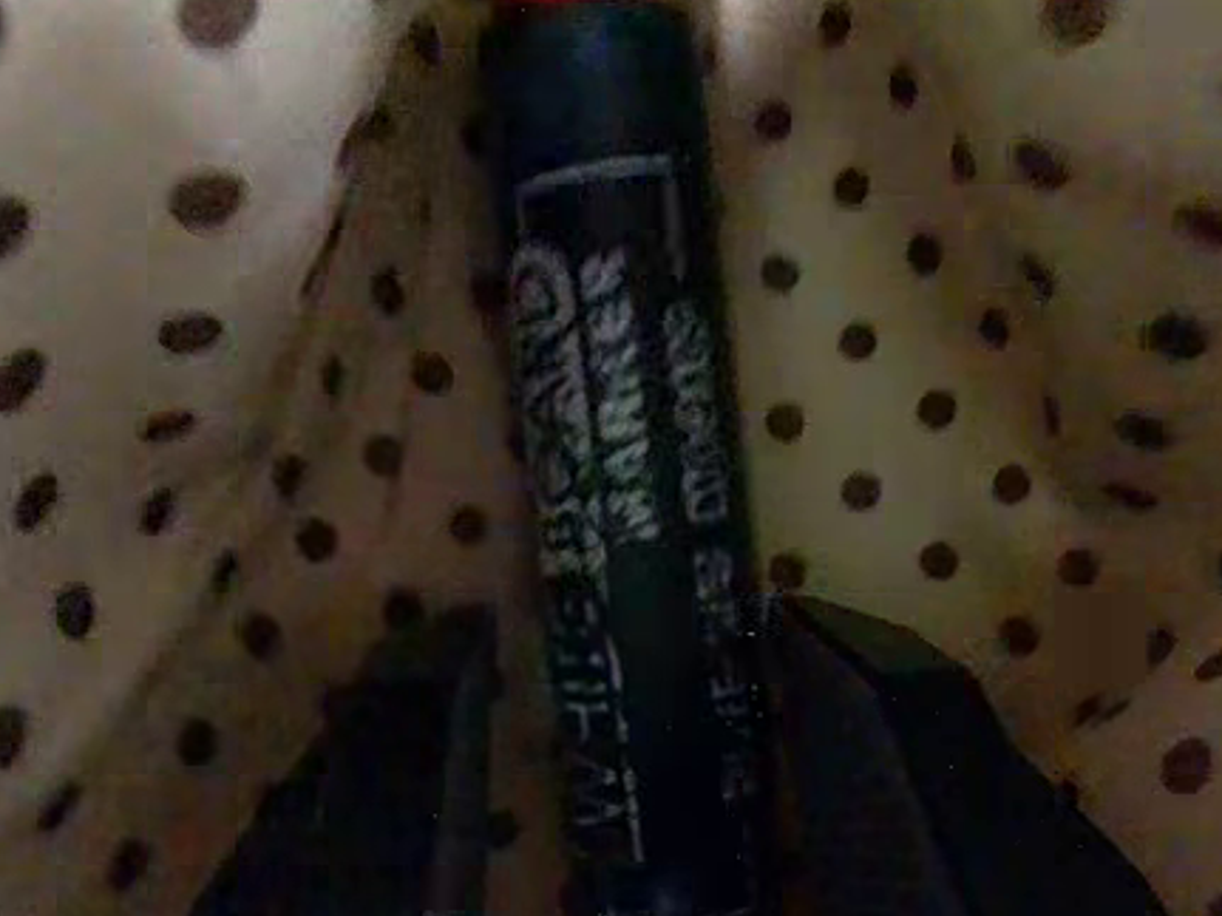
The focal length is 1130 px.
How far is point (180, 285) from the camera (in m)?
0.079
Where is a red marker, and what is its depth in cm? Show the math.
Pixel: (625, 579)
Opposite edges: (540, 524), (745, 503)
Apparent size = sqrt((745 - 540)**2 + (524 - 503)**2) = 206 px
Real size ~ 1.8 cm
Depth = focal length * real size / apparent size = 1130 * 1.8 / 206 = 9.9 cm
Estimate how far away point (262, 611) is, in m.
0.102
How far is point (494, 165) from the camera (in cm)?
9.8
